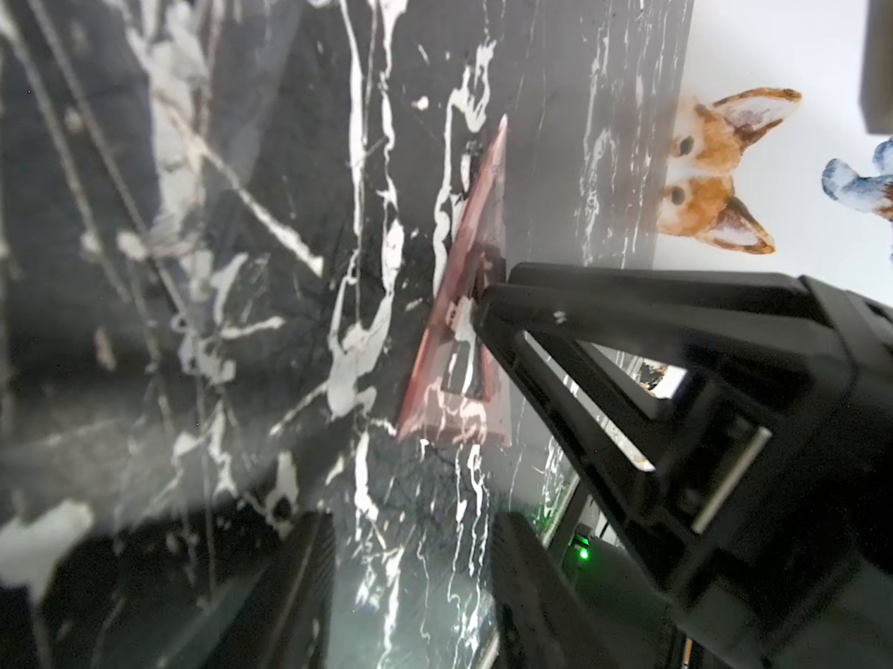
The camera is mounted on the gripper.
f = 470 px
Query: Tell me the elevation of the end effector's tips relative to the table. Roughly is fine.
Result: The tips are 0.02 m up.
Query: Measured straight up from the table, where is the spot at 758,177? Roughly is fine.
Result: Its height is 0.07 m.
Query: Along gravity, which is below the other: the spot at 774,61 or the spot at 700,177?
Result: It's the spot at 700,177.
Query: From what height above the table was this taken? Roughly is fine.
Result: It's 0.06 m up.
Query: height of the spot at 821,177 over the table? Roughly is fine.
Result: It's 0.12 m up.
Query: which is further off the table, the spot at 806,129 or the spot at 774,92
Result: The spot at 806,129 is higher.
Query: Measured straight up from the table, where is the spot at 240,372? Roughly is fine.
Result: It's 0.00 m up.
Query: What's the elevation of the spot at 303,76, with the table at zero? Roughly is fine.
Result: It's 0.00 m up.
